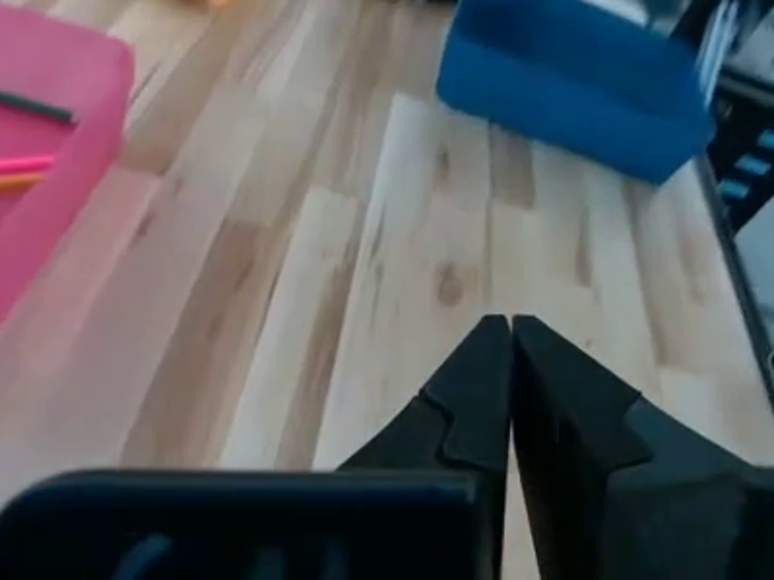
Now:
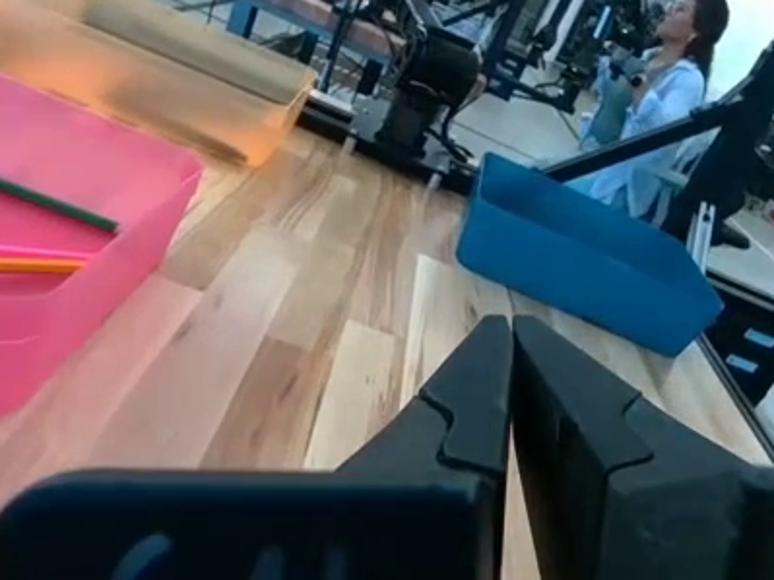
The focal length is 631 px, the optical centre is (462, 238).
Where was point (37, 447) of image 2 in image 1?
[20, 360]
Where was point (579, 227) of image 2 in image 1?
[581, 36]
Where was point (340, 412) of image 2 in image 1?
[295, 291]
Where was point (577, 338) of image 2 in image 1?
[555, 175]
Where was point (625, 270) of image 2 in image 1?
[609, 104]
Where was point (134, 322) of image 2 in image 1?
[98, 222]
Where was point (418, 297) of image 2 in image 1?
[387, 150]
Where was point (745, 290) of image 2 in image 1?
[768, 88]
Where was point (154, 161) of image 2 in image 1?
[87, 50]
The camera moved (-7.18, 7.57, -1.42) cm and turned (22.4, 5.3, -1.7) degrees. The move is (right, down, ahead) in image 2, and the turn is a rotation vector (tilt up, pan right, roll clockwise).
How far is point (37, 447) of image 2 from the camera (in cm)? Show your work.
Match in image 1: (20, 360)
Lens distortion: small
With the camera's turn undone = (20, 360) rotated by (-22.4, -5.3, 1.7) degrees = (-175, 659)
Shift in x = -175 − 37 = -212 px
Pixels from centre = -175 − 462 = -637 px
Depth = (focal length × move right − pixels from centre × move ahead) ÷ shift = (631 × (-7.18) − (-637) × (-1.42)) ÷ (-212) = (-4530.58 − 904.54) ÷ (-212) = -5435.12 ÷ (-212) = 25.6 cm
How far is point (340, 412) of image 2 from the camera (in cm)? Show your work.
Match in image 1: (295, 291)
Lens distortion: small
With the camera's turn undone = (295, 291) rotated by (-22.4, -5.3, 1.7) degrees = (200, 562)
Shift in y = 562 − 412 = 150 px
Pixels from centre = 562 − 238 = 324 px
Depth = (focal length × move down − pixels from centre × move ahead) ÷ shift = (631 × 7.57 − 324 × (-1.42)) ÷ 150 = (4776.67 − (-460.08)) ÷ 150 = 5236.75 ÷ 150 = 34.9 cm
